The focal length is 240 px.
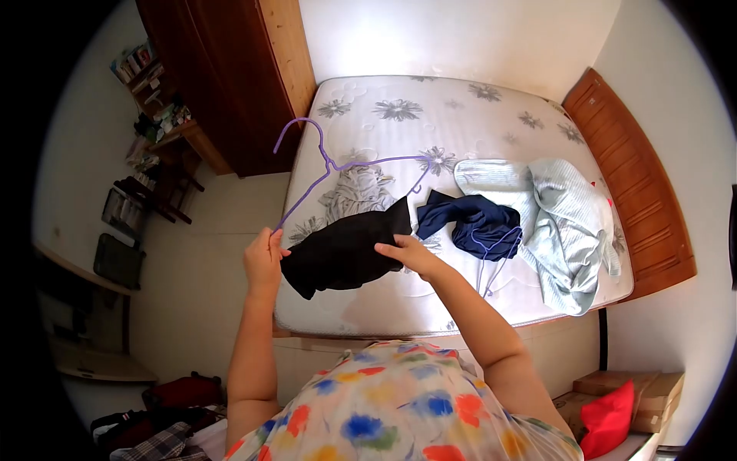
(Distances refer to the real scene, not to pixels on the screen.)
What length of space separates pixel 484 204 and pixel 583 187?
23.93 inches

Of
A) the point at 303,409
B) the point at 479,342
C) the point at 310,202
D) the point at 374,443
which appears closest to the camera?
the point at 374,443

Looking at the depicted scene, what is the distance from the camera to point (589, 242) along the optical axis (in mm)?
881

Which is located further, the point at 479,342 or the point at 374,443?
the point at 479,342

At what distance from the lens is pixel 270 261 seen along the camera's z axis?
0.346 metres

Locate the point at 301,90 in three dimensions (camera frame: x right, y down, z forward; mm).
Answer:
(-587, -984, 1264)

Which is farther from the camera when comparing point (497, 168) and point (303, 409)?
point (497, 168)

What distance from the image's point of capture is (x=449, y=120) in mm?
1346

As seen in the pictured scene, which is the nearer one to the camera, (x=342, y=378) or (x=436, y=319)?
(x=342, y=378)

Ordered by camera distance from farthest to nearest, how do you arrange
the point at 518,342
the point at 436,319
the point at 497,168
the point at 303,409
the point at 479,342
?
1. the point at 497,168
2. the point at 436,319
3. the point at 479,342
4. the point at 518,342
5. the point at 303,409

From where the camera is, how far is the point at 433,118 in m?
1.345

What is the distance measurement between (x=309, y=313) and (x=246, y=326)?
625mm

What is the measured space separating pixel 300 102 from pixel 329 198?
810mm

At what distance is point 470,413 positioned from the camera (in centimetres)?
20.0

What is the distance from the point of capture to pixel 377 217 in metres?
0.458

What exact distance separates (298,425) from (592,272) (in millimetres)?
1305

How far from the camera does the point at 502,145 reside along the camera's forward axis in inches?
50.39

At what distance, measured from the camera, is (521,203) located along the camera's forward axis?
3.635 ft

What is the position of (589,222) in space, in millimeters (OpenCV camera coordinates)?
(1053, -84, 907)

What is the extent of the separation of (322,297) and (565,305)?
113.9cm

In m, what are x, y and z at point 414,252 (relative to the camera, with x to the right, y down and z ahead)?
(0.045, 0.026, 0.431)

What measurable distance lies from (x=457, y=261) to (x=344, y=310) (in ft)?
1.746

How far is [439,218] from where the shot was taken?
1.067 m
